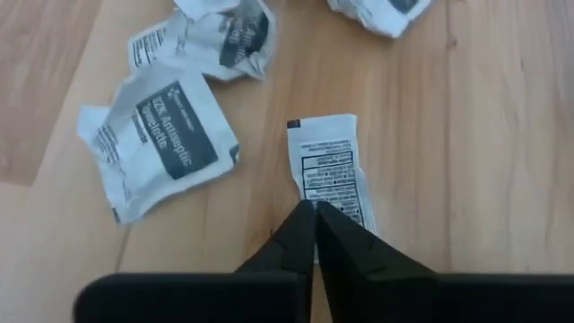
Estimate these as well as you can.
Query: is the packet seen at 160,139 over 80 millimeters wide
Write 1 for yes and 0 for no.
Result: 0
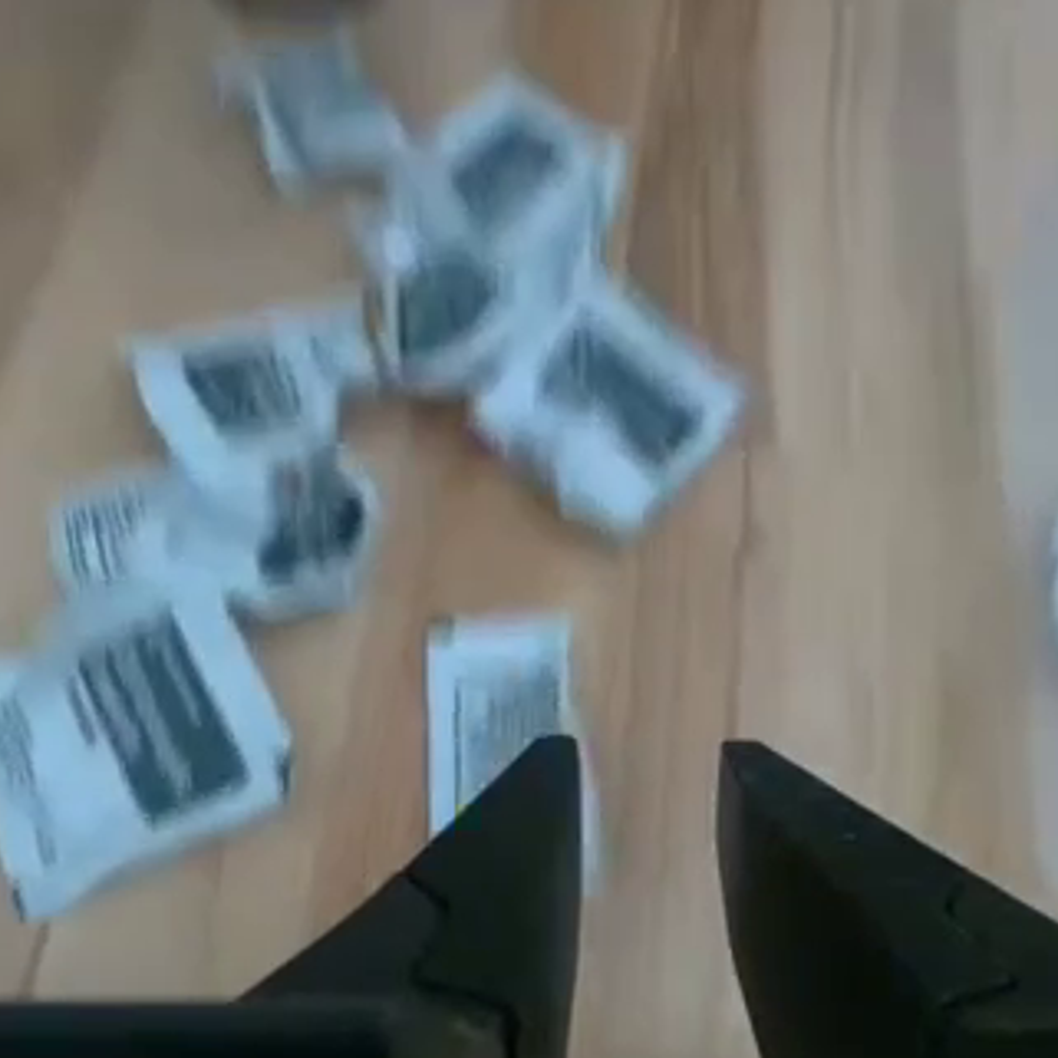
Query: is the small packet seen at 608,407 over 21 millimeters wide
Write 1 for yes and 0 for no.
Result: 1
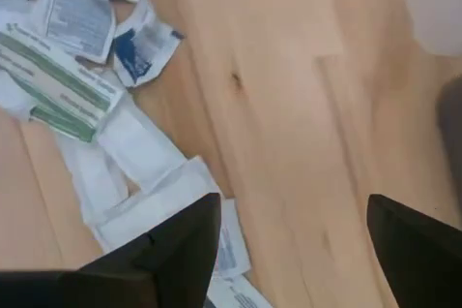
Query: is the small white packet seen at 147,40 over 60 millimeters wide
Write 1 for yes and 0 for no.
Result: 0
